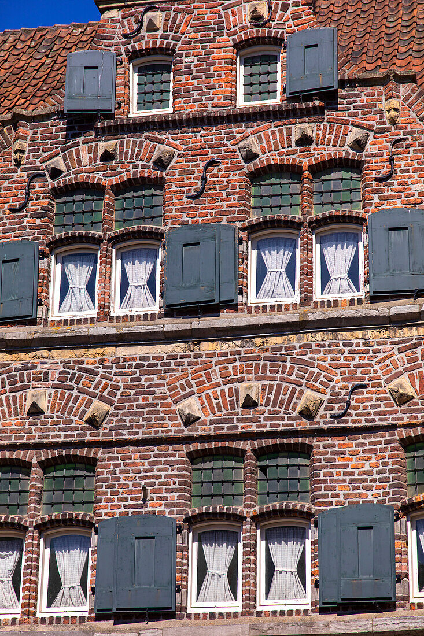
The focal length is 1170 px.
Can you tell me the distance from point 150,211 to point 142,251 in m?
0.62

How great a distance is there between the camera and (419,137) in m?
17.5

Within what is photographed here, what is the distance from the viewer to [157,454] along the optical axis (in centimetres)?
1645

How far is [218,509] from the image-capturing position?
52.9 feet

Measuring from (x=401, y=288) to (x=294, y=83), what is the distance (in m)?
3.86

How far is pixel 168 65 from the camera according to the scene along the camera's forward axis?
1903 centimetres

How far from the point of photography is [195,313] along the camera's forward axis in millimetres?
17109

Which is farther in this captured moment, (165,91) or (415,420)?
(165,91)

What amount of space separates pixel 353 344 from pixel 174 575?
4.02m

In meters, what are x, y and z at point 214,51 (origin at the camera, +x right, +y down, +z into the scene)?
(0.04, -4.25, 18.70)

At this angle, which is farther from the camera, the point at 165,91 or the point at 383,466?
the point at 165,91

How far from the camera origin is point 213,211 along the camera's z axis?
17.7 metres

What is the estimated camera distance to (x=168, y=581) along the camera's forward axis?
1567 cm

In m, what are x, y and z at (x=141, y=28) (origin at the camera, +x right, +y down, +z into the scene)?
(-1.15, -4.73, 19.12)

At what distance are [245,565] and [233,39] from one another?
8.32 metres

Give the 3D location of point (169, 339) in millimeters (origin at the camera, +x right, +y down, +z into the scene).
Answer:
(-612, 315, 17000)

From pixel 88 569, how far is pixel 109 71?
7883 mm

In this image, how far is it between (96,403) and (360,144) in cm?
549

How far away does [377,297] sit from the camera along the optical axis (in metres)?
16.6

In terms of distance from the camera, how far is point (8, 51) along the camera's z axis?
20578 mm
